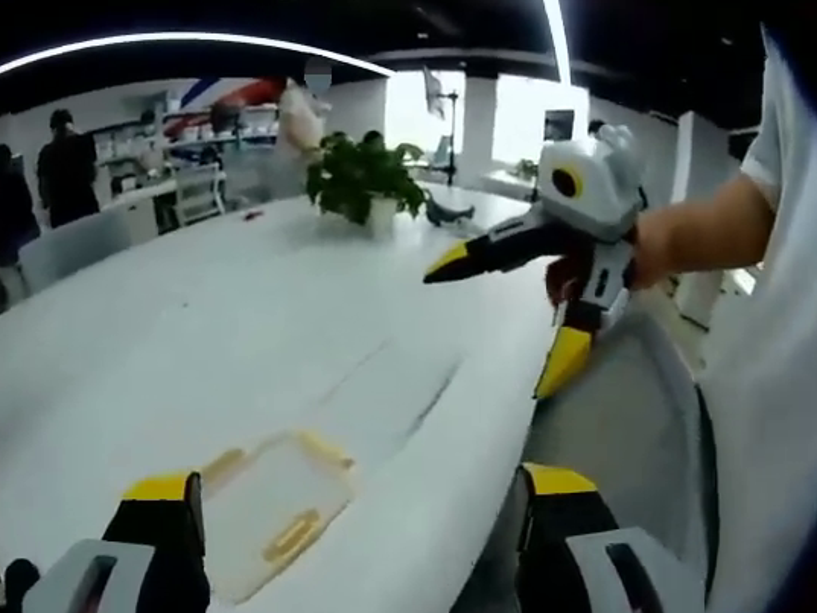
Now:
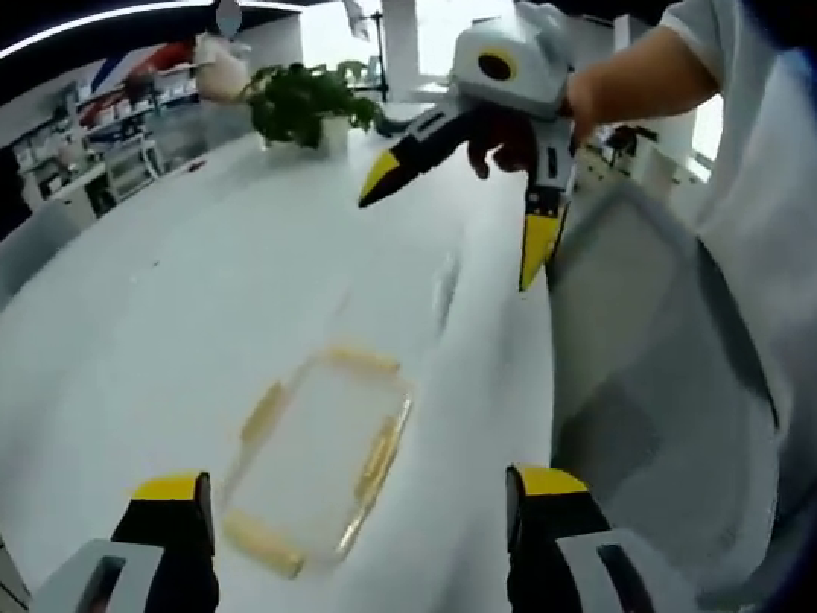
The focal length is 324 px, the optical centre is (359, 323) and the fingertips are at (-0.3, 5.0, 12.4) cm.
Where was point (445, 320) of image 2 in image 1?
[411, 435]
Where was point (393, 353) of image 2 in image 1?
[351, 451]
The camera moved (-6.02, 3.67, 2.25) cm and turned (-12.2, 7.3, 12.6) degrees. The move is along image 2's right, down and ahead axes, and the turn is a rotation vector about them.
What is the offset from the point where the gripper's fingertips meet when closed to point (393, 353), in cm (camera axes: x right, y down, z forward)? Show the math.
Same point in image 1: (351, 451)
Lens distortion: small
Corrected for the turn = (351, 451) rotated by (12.2, -7.3, -12.6) degrees = (331, 380)
Shift in x = 331 - 393 = -62 px
Pixels from centre = 331 - 359 = -28 px
Depth = (focal length * move right - pixels from centre * move ahead) / shift = (324 * (-6.02) - (-28) * 2.25) / (-62) = (-1950.48 - (-63)) / (-62) = -1887.48 / (-62) = 30.4 cm
Right of the camera = (x - centre x) * depth / focal length = (393 - 359) * 30.4 / 324 = 3.2 cm
Down from the camera = (y - centre y) * depth / focal length = (353 - 323) * 30.4 / 324 = 2.8 cm
From the fingertips = (right, down, depth) - fingertips = (3.2, 2.8, 30.4) - (-0.3, 5.0, 12.4) = (3.5, -2.2, 18.0) cm
Is that point where the fingertips would close? no
